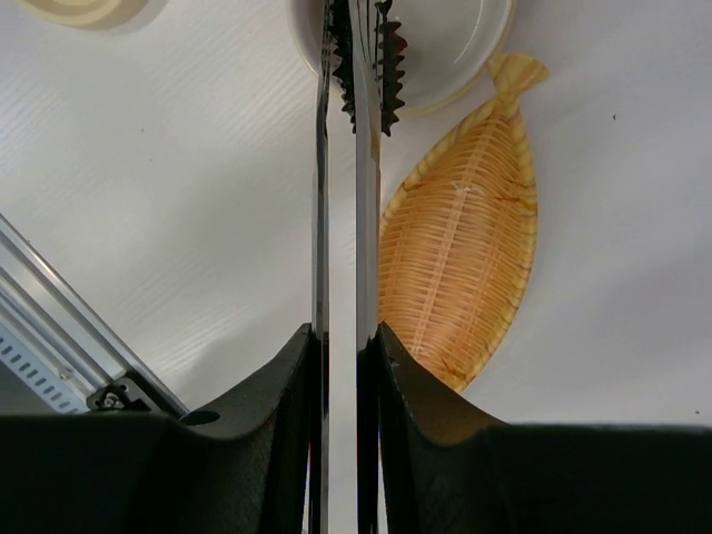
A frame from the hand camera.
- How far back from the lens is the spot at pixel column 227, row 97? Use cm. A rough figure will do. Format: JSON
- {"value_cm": 29}
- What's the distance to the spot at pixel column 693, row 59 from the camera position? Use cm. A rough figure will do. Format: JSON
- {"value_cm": 24}
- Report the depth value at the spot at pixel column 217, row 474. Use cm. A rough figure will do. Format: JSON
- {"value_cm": 5}
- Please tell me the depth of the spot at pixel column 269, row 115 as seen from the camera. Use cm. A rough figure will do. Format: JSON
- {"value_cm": 29}
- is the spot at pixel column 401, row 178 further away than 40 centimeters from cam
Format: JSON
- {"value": false}
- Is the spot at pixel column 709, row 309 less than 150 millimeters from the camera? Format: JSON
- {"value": false}
